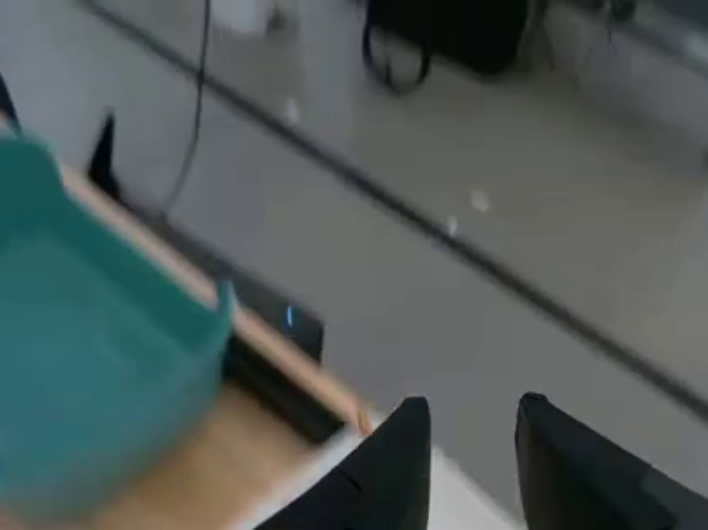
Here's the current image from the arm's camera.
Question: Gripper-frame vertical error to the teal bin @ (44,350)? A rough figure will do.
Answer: The up/down move of the end effector in its own frame that lines it up with the teal bin @ (44,350) is 3 in down.

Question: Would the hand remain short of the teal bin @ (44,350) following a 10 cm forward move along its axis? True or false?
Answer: true

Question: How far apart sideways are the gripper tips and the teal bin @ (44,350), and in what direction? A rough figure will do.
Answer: I need to move sideways to line up with the teal bin @ (44,350), and the move is 9 in left.

